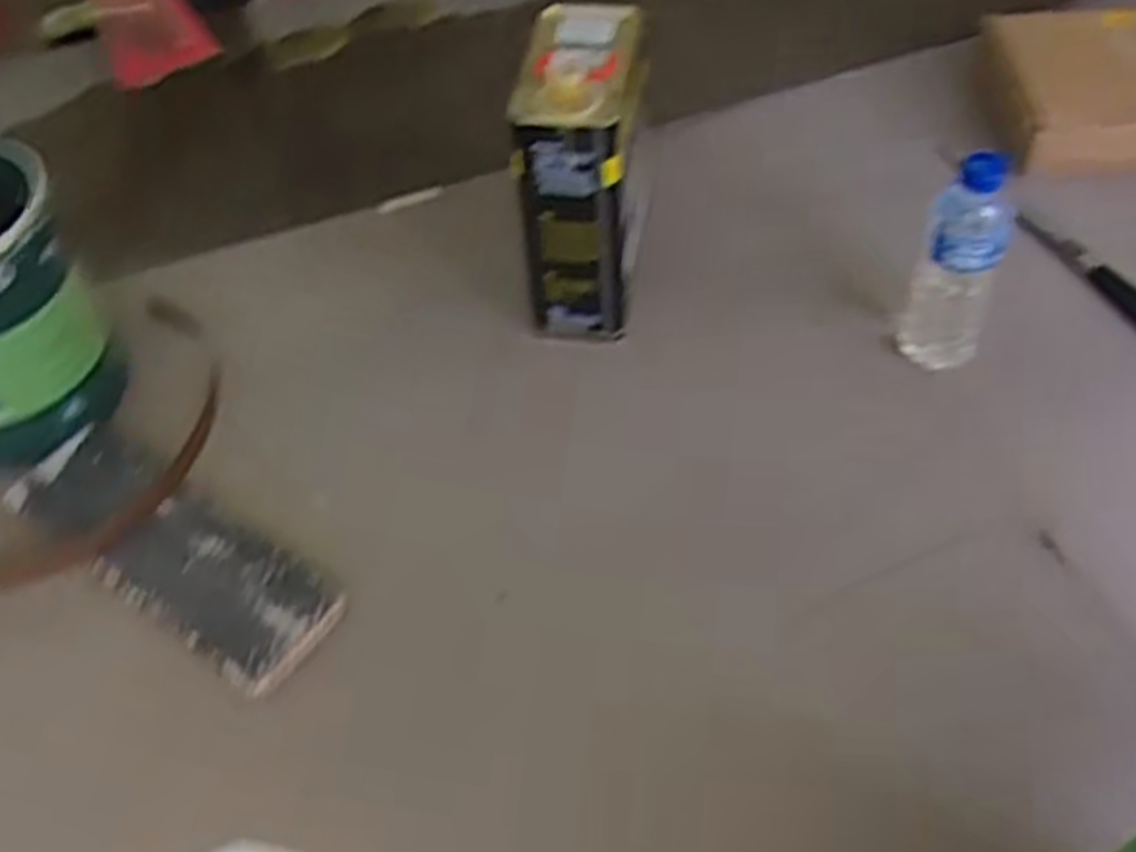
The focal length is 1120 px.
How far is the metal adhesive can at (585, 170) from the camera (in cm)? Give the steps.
Endpoints: (579, 2), (570, 339)
True span ≈ 29.4 cm
Apparent span = √((579 − 570)² + (339 − 2)²) = 337 px
Distance from the camera = focal length × true span ÷ apparent span = 1120 × 29.4 ÷ 337 = 97.7 cm
